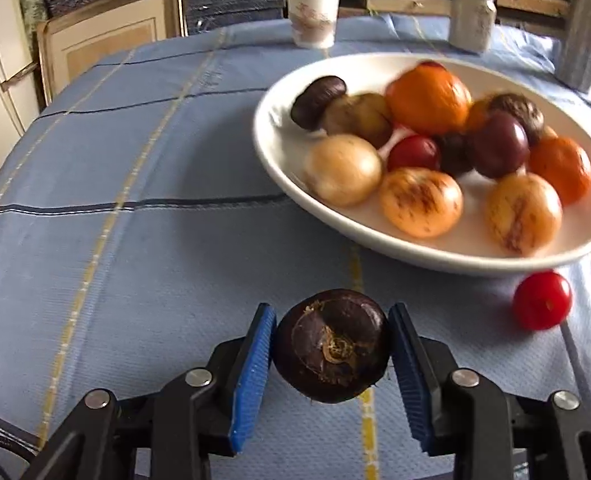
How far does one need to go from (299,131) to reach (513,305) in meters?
0.176

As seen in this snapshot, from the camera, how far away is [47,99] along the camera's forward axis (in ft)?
3.498

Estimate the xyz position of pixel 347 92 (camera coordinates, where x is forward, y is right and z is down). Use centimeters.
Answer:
(21.8, 3.4, -10.0)

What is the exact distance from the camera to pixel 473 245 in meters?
0.160

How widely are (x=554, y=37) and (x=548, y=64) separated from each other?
3.454 feet

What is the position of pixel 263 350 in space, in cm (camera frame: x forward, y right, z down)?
(10.3, -1.0, 3.4)

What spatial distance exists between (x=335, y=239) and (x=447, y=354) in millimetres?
109

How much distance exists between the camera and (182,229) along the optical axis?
0.662 feet

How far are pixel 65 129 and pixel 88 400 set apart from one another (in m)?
0.352

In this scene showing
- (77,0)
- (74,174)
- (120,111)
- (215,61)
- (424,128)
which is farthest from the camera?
(77,0)

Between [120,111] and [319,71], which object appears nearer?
[319,71]

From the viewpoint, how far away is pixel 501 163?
155 mm

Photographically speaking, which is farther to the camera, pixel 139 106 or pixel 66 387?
pixel 139 106

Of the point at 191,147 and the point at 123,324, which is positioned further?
the point at 191,147

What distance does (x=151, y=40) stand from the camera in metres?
1.008

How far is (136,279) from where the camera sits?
0.180m

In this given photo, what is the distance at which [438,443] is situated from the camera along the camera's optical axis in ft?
0.205

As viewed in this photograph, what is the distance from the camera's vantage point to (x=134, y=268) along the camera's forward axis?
0.185 metres

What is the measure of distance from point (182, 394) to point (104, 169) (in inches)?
9.49

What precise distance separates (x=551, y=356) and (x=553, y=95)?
1.170 feet

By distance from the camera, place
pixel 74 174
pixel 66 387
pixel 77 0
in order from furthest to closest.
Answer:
pixel 77 0 → pixel 74 174 → pixel 66 387

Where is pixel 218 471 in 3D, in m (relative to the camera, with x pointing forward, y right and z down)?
(0.114, -0.033, 0.093)

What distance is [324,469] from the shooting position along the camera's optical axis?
11.3 centimetres
